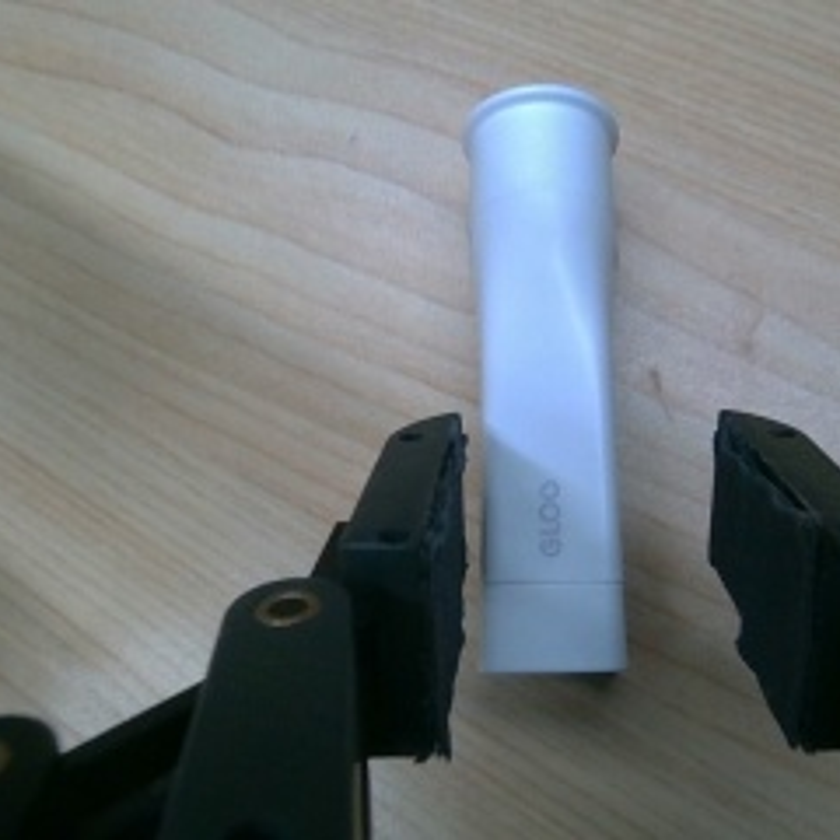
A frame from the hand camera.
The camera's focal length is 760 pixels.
the white tube @ (540, 131) span across:
18 mm.
the white tube @ (540, 131) real-world length:
87 mm.
viewer distance to the white tube @ (540, 131):
118 mm.
